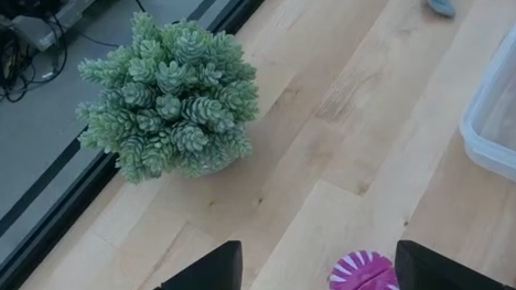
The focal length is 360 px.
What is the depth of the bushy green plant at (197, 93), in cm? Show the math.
Actual size ≈ 12.5 cm
Endpoints: (97, 99), (256, 90)
Size in pixels = √((256 − 97)² + (99 − 90)²) = 159 px
Depth = focal length × actual size / size in pixels = 360 × 12.5 / 159 = 28.3 cm
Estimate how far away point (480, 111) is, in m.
0.336
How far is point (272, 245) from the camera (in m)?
0.327
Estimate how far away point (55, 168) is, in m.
1.669
